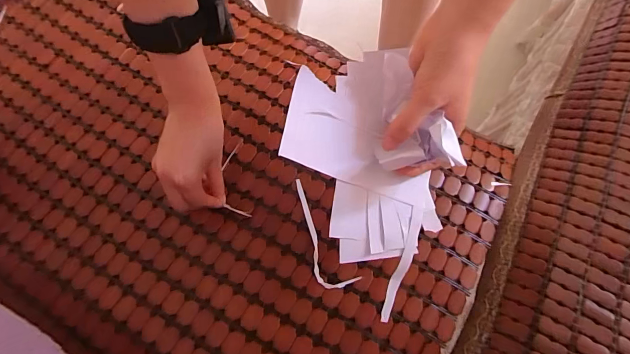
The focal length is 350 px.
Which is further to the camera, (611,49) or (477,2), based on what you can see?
(611,49)

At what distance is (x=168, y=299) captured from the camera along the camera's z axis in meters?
0.343

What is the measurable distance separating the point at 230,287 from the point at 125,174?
0.177m

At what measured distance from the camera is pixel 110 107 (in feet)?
1.364

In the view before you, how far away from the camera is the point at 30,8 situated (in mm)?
466

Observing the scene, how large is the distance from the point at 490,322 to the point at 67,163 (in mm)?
484

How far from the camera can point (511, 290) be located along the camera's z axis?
1.137 feet

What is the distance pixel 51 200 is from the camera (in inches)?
14.98

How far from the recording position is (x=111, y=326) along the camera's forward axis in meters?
0.334

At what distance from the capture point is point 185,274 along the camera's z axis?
0.353 metres

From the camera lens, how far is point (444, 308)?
1.134 feet

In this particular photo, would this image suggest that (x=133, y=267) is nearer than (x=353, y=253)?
No

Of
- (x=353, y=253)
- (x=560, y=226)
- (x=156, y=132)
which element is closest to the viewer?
(x=353, y=253)

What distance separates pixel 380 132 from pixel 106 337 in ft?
1.047

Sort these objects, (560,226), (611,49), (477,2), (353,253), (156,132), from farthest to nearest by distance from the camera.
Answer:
(611,49)
(156,132)
(560,226)
(353,253)
(477,2)

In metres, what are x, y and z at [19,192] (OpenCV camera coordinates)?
(-0.328, 0.017, 0.385)

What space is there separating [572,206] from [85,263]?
0.514 meters

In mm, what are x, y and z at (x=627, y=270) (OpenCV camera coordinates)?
(301, 90, 334)

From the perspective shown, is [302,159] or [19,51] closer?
[302,159]

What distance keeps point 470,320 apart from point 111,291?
0.364 m

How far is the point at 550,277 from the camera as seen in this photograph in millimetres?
337

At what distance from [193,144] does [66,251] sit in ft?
0.612

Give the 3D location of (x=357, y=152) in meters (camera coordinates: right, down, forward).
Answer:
(0.035, -0.020, 0.282)
